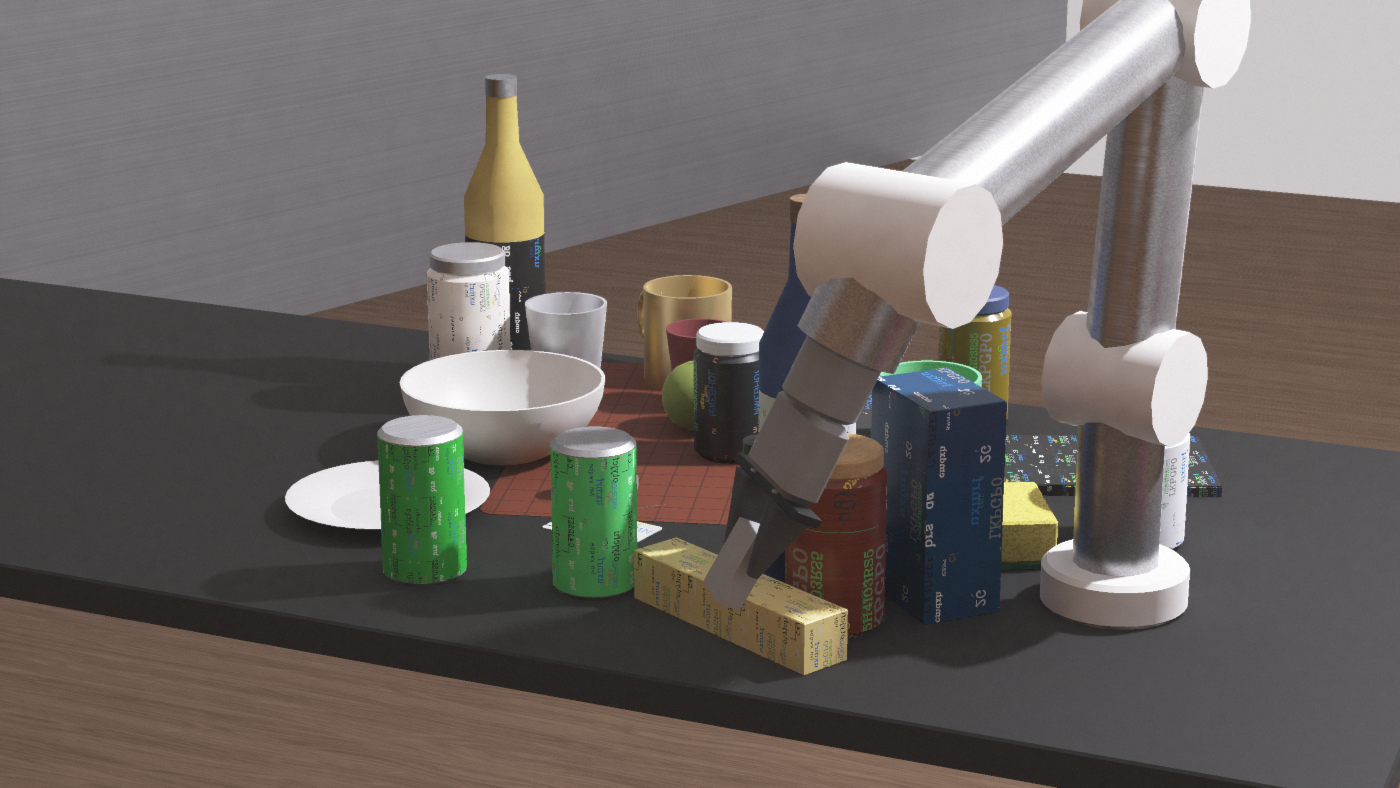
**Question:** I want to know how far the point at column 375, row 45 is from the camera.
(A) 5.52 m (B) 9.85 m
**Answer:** (A) 5.52 m

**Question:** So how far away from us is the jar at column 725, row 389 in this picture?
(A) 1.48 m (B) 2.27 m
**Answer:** (B) 2.27 m

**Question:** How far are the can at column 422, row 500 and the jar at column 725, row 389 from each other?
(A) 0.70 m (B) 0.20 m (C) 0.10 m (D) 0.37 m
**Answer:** (D) 0.37 m

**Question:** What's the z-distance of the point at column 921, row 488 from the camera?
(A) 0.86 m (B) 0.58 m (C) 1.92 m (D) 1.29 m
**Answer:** (C) 1.92 m

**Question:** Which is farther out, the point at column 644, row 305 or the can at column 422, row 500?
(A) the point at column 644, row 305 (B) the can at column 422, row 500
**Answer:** (A) the point at column 644, row 305

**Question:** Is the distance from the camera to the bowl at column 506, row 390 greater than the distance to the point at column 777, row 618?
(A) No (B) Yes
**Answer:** (B) Yes

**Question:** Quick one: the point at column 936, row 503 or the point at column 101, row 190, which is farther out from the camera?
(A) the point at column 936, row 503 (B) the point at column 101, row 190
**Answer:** (B) the point at column 101, row 190

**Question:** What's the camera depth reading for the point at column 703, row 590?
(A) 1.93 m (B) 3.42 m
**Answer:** (A) 1.93 m

